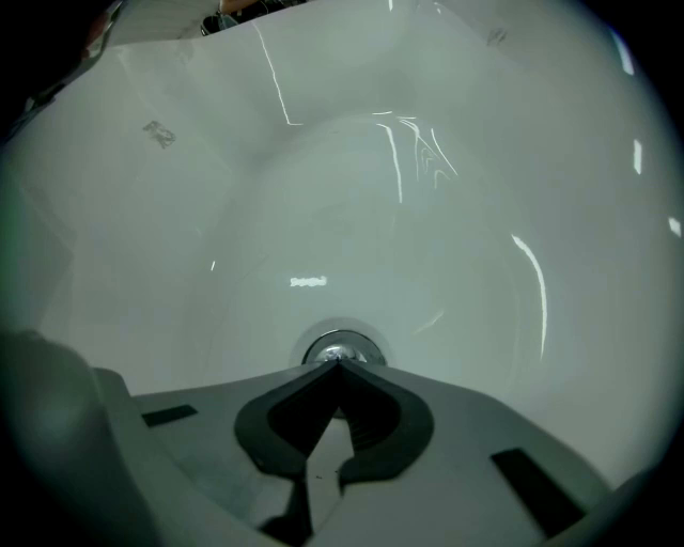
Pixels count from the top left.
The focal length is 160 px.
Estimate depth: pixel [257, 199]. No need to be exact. 30 cm
